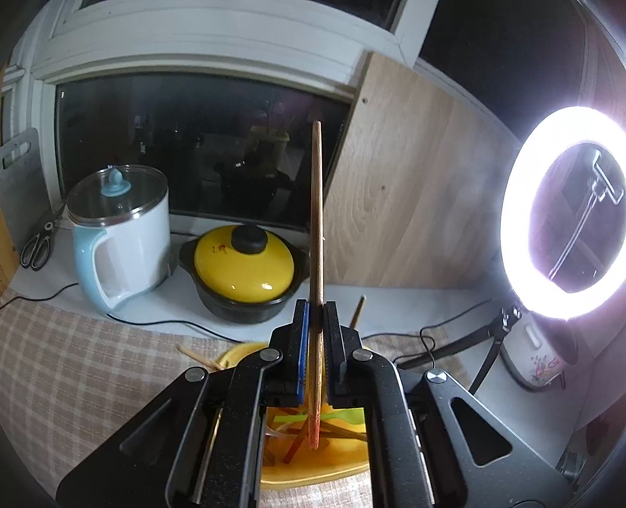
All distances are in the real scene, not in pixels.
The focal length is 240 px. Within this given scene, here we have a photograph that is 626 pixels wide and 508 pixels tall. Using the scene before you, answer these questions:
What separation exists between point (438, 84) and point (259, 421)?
53.5 centimetres

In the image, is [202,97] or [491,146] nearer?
[202,97]

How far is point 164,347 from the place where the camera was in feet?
0.832

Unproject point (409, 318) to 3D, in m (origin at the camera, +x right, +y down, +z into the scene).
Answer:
(0.192, 0.144, 0.448)

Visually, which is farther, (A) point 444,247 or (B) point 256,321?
(A) point 444,247

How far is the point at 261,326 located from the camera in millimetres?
340

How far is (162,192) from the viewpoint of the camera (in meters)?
0.275

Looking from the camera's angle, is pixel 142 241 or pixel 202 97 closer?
pixel 142 241

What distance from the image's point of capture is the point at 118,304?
0.254 metres

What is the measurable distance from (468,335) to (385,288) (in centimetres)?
23.9

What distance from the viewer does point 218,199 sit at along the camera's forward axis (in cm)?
44.8

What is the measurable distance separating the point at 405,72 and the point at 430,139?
121 millimetres

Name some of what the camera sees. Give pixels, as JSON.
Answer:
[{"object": "yellow container", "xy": [313, 473]}, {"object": "wooden chopstick", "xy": [317, 219]}]

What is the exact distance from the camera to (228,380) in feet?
0.232

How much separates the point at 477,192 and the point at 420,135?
0.208m

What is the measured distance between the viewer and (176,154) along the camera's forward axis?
369mm

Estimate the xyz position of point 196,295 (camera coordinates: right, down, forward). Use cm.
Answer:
(-18.3, 7.5, 34.1)

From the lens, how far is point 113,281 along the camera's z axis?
238 millimetres
